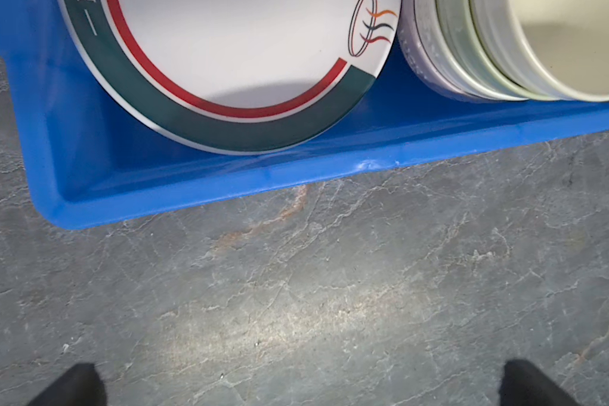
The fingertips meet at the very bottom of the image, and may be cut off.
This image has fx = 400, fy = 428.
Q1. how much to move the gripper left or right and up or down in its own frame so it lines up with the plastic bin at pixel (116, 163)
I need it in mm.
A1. left by 116 mm, down by 36 mm

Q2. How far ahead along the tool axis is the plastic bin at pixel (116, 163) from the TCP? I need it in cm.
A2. 18 cm

